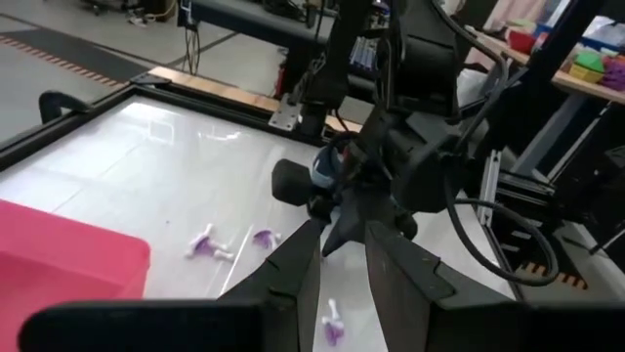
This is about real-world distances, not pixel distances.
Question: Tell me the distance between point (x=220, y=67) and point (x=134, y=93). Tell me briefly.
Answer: They're about 266.3 centimetres apart.

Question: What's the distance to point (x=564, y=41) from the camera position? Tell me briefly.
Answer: About 50.8 centimetres.

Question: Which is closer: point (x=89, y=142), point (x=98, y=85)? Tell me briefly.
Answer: Point (x=89, y=142) is in front.

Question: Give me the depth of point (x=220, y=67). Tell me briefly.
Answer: Approximately 307.0 centimetres.

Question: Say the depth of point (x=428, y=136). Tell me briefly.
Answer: Looks like 25.5 centimetres.

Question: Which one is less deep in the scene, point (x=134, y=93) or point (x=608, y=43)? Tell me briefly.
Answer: Pretty sure it's point (x=134, y=93).

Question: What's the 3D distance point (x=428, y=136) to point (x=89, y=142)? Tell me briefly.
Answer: Roughly 49.7 centimetres in a straight line.

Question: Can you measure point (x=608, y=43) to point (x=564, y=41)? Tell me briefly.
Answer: About 203.7 centimetres apart.

